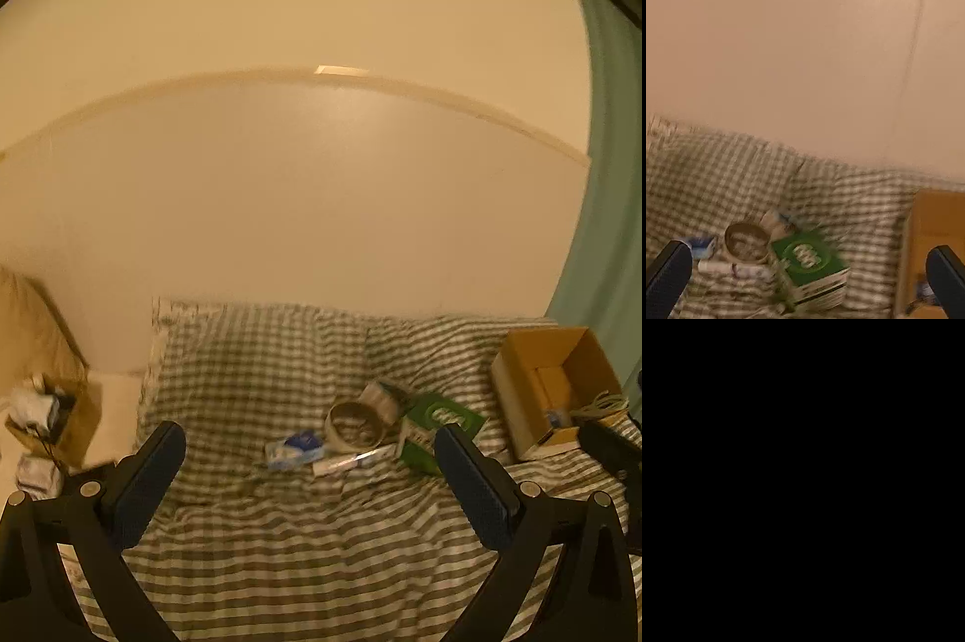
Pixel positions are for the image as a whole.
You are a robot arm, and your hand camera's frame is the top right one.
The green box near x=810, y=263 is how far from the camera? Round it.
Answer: About 33 centimetres.
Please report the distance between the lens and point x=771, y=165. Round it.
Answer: About 53 centimetres.
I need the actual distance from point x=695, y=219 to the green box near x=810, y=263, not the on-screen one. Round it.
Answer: About 23 centimetres.
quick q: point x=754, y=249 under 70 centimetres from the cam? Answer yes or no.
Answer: Yes.
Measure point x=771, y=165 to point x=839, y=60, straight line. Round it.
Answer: About 23 centimetres.
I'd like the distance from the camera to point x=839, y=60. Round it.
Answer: About 48 centimetres.
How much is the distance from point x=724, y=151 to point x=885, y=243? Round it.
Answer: About 34 centimetres.
